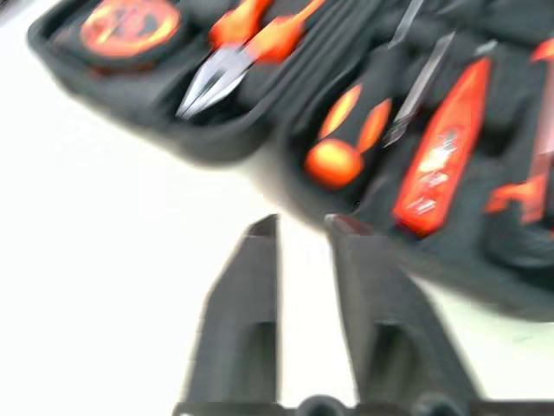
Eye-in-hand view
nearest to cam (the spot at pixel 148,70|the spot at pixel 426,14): The spot at pixel 148,70.
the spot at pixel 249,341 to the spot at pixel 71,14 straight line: 0.21 m.
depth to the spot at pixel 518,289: 0.12 m.
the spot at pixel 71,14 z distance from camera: 0.18 m.
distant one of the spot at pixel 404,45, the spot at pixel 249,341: The spot at pixel 404,45.
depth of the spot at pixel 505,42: 0.19 m.
